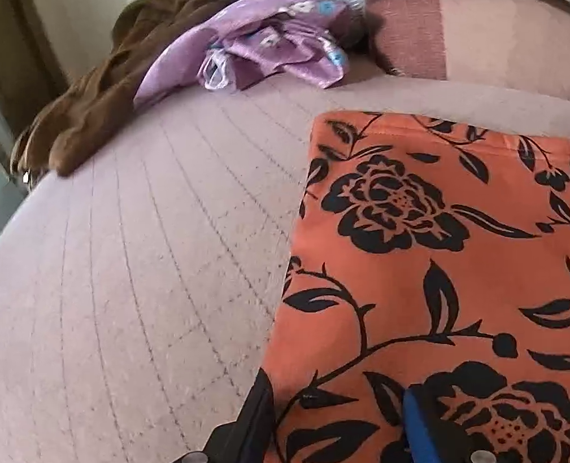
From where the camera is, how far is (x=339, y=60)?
0.390 m

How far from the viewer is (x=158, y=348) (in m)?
0.204

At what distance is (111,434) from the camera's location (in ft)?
0.538

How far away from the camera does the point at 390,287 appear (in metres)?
0.143

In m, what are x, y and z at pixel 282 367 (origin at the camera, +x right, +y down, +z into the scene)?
(-0.002, 0.052, 0.127)

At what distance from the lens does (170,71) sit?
0.430 meters

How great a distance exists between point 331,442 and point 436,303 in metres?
0.073

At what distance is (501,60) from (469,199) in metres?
0.345

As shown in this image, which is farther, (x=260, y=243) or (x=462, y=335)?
(x=260, y=243)

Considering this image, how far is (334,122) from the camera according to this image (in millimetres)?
254

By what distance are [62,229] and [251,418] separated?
15.41 inches

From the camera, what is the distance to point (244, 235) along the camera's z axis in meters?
0.263

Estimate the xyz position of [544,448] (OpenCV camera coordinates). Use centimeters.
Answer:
(9.5, 7.5, 8.1)

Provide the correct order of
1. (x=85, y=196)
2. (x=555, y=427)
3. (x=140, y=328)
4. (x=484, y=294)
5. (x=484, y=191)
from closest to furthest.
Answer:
(x=555, y=427) < (x=484, y=294) < (x=484, y=191) < (x=140, y=328) < (x=85, y=196)

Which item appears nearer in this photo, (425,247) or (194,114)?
(425,247)

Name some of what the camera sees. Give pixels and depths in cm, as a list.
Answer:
- pink cushion (533, 48): 33.5 cm
- pink quilted bed cover (109, 285): 26.3 cm
- crumpled purple garment (274, 45): 38.7 cm

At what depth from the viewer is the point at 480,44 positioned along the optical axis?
1.207 ft

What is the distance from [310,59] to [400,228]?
0.313 metres
